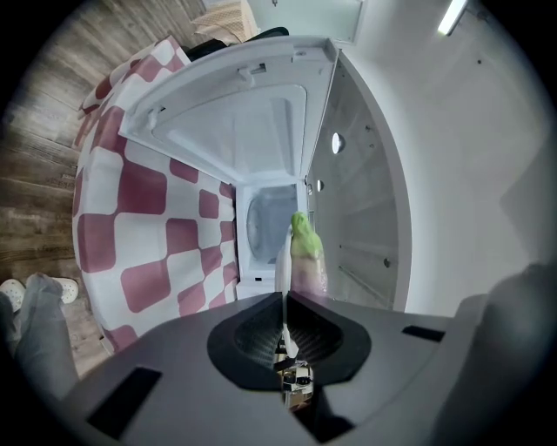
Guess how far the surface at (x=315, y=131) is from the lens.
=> Around 0.160 m.
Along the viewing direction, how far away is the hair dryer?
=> Not visible.
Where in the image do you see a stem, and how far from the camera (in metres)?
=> (x=303, y=237), 0.112 m
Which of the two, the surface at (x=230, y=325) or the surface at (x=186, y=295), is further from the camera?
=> The surface at (x=186, y=295).
